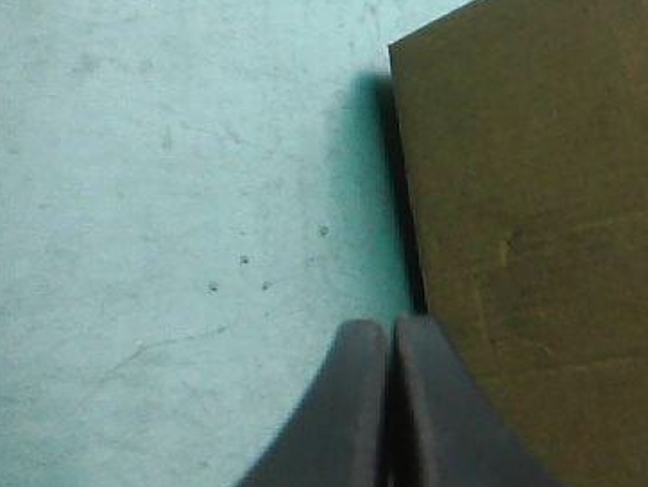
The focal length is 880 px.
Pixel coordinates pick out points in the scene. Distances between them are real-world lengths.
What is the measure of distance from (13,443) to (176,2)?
148mm

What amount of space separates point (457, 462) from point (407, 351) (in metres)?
0.024

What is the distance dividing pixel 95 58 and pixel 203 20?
0.135ft

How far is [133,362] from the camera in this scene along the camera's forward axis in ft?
0.868

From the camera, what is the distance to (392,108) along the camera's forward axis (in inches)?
12.97

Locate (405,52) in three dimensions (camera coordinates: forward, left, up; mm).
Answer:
(300, -28, 66)

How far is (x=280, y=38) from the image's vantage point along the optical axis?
31.6cm

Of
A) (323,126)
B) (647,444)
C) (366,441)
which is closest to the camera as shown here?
(366,441)

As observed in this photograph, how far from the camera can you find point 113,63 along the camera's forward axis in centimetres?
28.6

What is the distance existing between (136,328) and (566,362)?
0.405ft

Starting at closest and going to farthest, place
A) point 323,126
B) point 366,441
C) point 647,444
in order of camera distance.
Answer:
point 366,441, point 647,444, point 323,126

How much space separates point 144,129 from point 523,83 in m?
0.120

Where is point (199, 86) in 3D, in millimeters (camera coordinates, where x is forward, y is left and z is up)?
(297, 42, 53)

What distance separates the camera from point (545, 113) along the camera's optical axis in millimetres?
253

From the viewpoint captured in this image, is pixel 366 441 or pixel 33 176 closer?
pixel 366 441

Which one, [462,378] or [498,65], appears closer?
[462,378]

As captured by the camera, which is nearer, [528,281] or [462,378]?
[462,378]

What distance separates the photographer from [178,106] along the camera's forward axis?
0.957 ft

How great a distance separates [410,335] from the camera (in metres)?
0.111

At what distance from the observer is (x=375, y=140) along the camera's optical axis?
322mm

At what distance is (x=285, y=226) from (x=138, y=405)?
7.3 cm

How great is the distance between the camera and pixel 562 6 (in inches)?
9.87

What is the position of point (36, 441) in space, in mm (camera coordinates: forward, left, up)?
(248, 75, -51)
